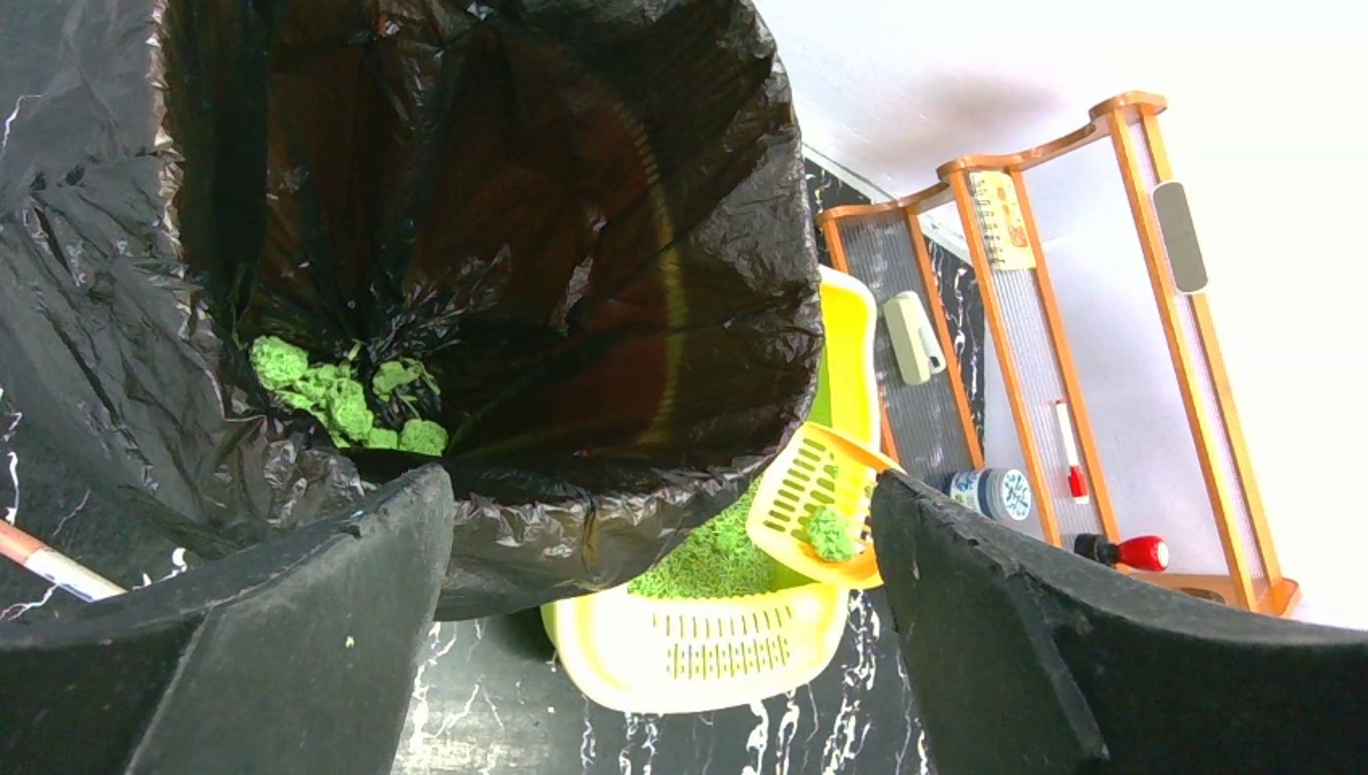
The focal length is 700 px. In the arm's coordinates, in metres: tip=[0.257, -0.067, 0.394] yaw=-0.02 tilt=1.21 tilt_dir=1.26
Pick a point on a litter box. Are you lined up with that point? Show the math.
Litter box: at (657, 654)
Spot straight below the gripper: (504, 500)
Offset right in the picture ≈ 0.213 m
Offset up in the picture ≈ -0.080 m
Picture right, in the arm's axes = (cos(yaw), sin(yaw)) = (cos(-0.02), sin(-0.02)) = (1.000, -0.020)
Picture up, in the arm's axes = (-sin(yaw), cos(yaw)) = (0.020, 1.000)
Move = offset right × picture right + offset up × picture up = 0.213 × (1.000, -0.020) + (-0.080) × (0.020, 1.000) = (0.211, -0.084) m
New position = tip + move = (0.257, -0.067) + (0.211, -0.084) = (0.468, -0.151) m
Distance to move = √(0.211² + (-0.084)²) = 0.227 m
Lined up (within 0.02 m)? 0.227 ≥ 0.02, so no
